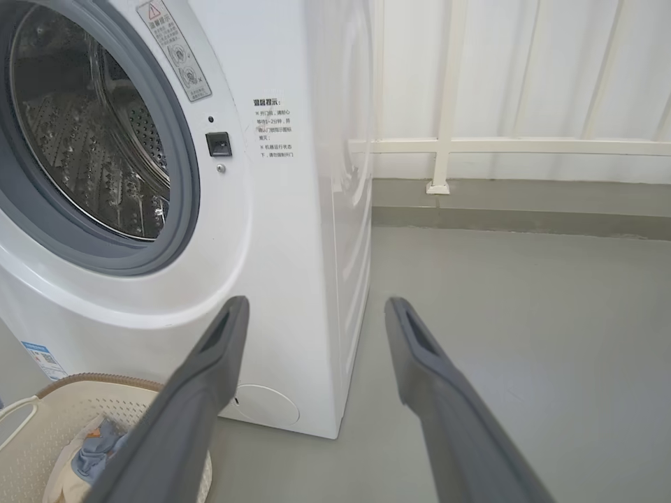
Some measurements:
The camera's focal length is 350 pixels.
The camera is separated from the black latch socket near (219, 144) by 30 cm.
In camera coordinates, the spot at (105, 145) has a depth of 63 cm.
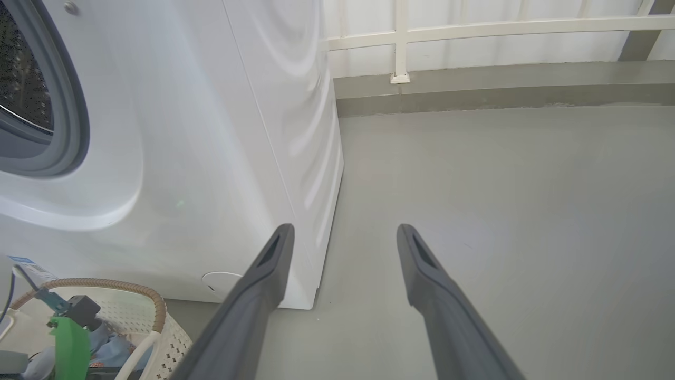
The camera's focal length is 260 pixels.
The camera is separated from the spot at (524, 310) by 38 cm.
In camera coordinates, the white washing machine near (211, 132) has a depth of 20 cm.
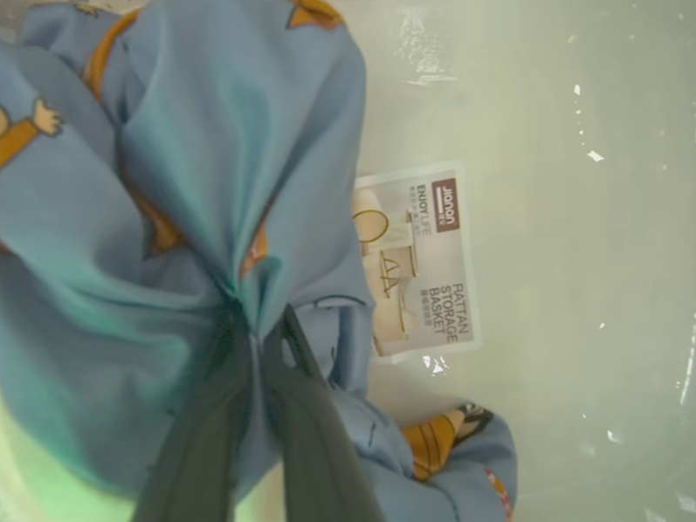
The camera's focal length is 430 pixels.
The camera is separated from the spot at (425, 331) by 14 cm.
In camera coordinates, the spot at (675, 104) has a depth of 13 cm.
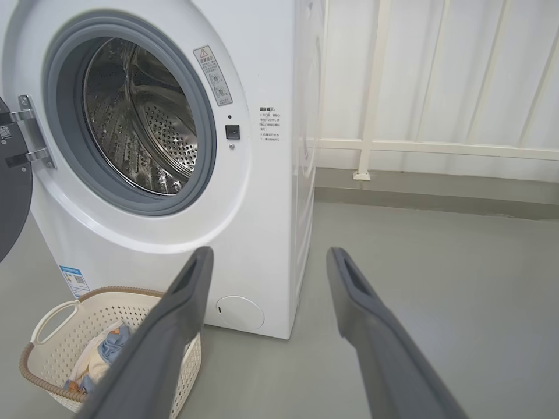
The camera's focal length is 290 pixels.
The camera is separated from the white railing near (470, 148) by 114 cm.
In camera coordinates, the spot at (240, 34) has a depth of 35 cm.
